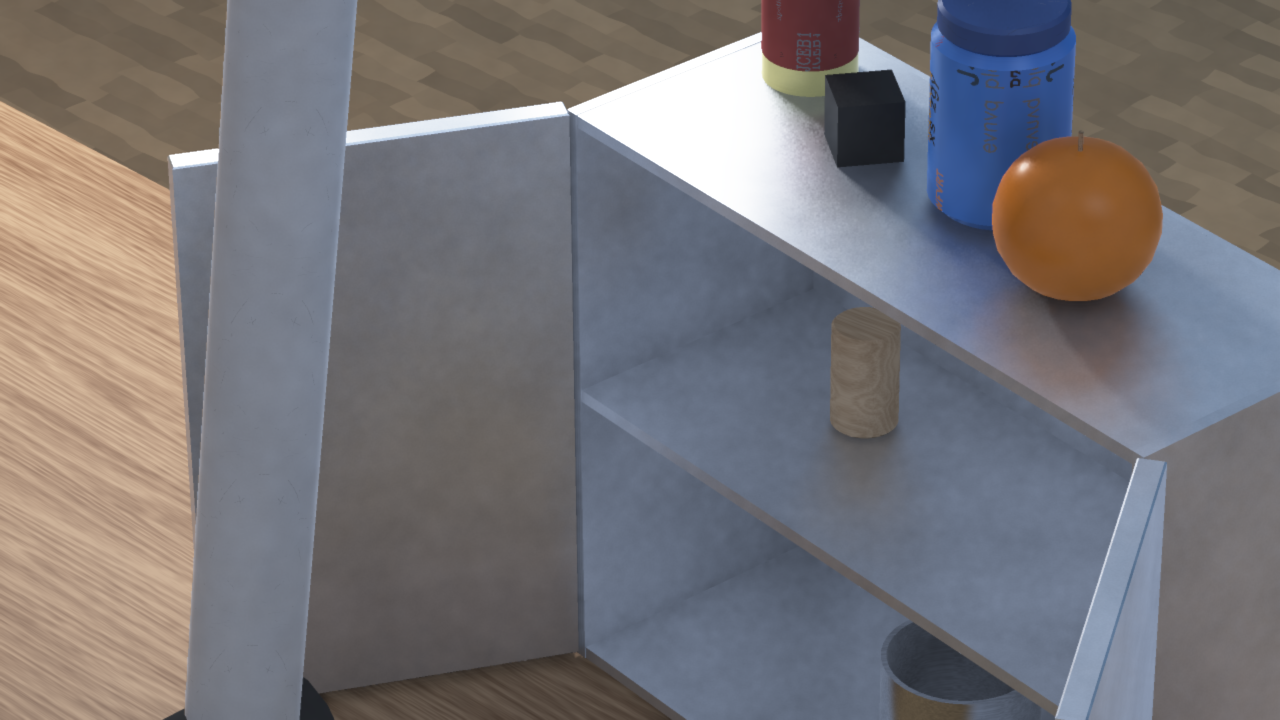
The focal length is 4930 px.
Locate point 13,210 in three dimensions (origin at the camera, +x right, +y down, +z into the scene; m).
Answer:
(-0.401, -0.096, 3.159)

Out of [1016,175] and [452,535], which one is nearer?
[1016,175]

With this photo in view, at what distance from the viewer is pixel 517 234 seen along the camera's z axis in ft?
8.471

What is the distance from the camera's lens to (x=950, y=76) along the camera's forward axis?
2.409 m

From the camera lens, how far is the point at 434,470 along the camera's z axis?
264.5cm

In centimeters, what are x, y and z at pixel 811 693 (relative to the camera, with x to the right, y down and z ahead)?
(9.4, 18.2, 269.1)

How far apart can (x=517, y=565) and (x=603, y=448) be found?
8.3 cm

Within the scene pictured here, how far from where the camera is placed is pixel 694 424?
2.610 m

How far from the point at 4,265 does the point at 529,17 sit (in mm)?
2012

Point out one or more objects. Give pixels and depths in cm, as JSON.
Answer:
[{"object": "jar", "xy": [994, 96], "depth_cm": 240.1}]

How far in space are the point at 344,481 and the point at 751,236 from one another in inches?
10.18

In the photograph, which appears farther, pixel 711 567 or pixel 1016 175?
pixel 711 567

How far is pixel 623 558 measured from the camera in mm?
2719

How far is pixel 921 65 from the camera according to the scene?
4977 millimetres

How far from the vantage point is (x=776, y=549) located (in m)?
2.800

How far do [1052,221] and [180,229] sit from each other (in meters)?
0.468

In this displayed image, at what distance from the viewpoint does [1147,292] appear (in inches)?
94.37

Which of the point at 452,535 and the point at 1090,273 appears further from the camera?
the point at 452,535
